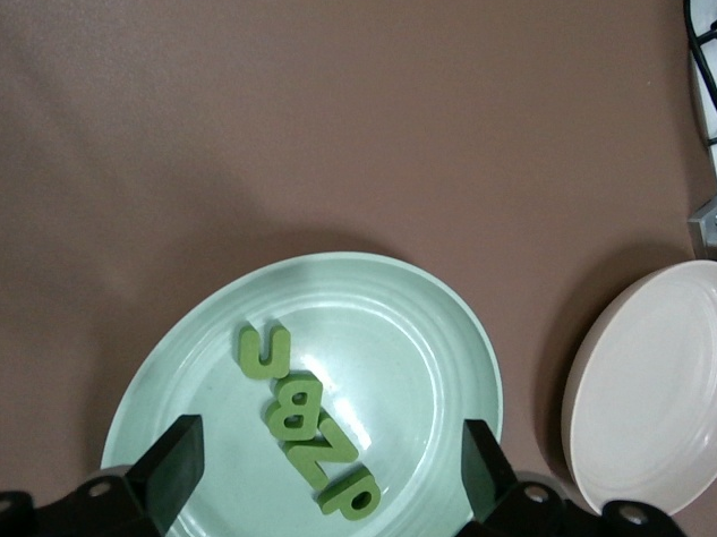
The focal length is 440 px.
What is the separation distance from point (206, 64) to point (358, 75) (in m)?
0.071

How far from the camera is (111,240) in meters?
0.183

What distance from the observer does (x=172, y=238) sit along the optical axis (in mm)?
192

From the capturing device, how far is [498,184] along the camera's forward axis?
25.6cm

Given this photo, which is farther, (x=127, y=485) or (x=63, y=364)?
(x=63, y=364)

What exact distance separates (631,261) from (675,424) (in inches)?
5.84

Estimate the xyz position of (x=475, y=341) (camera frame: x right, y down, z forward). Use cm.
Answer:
(6.2, 3.9, 23.4)

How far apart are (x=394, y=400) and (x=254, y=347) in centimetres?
8.7

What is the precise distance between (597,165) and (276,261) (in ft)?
0.717

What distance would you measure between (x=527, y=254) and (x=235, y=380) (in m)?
0.186

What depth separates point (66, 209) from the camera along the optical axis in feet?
0.575

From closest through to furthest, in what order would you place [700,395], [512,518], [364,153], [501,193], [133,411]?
[512,518] < [133,411] < [364,153] < [501,193] < [700,395]

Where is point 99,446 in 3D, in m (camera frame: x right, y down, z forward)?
(-0.114, 0.079, 0.191)

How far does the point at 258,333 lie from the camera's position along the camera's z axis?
0.206m

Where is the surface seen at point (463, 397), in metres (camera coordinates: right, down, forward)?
(0.061, 0.074, 0.251)

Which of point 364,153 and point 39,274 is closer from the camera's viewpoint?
point 39,274

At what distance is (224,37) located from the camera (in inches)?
7.46

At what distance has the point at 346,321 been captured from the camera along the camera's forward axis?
0.223 m

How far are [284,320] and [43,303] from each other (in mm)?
99

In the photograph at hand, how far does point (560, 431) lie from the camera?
1.002ft

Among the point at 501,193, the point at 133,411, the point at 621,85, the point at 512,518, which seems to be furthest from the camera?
the point at 621,85

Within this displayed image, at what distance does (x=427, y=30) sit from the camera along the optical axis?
0.741 feet
